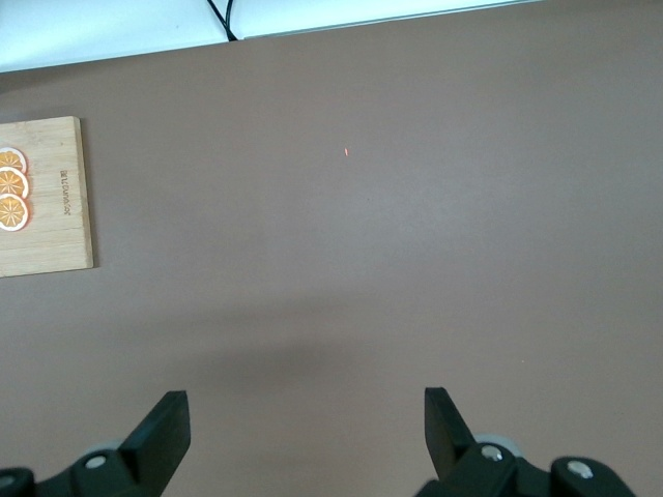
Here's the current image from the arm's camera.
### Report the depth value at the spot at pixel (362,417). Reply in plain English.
The spot at pixel (362,417) sits 60.8 centimetres from the camera.

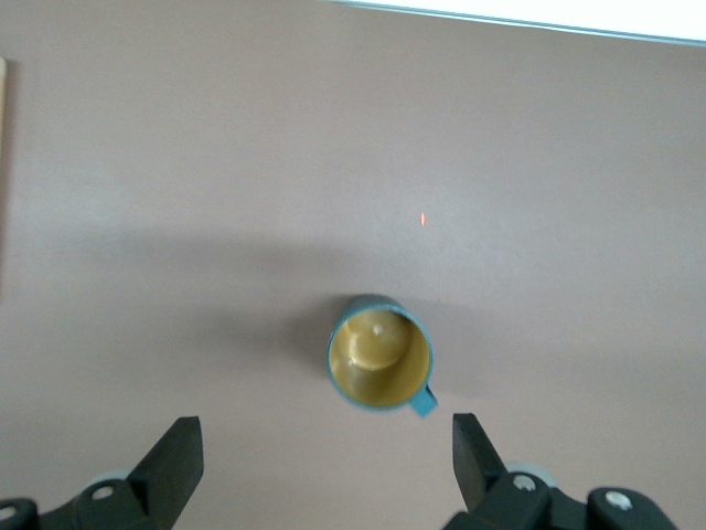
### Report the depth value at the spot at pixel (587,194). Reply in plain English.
The spot at pixel (587,194) sits 40.6 centimetres from the camera.

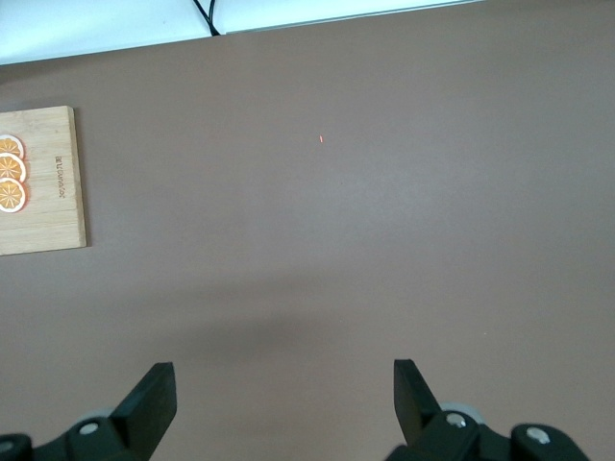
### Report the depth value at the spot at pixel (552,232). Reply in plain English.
The spot at pixel (552,232) sits 59.0 centimetres from the camera.

